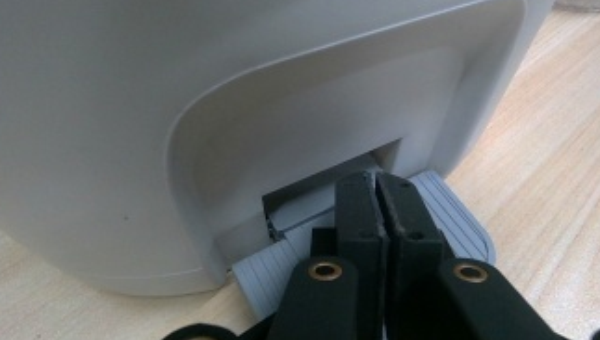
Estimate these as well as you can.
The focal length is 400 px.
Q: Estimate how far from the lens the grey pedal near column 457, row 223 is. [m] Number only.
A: 0.096
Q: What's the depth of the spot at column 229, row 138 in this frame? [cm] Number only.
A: 7.3
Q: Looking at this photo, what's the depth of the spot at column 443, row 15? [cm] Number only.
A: 6.3
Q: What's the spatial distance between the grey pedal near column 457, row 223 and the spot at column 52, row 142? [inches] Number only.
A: 3.3
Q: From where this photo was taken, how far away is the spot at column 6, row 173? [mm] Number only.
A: 65
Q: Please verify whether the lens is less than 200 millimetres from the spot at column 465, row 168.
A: Yep
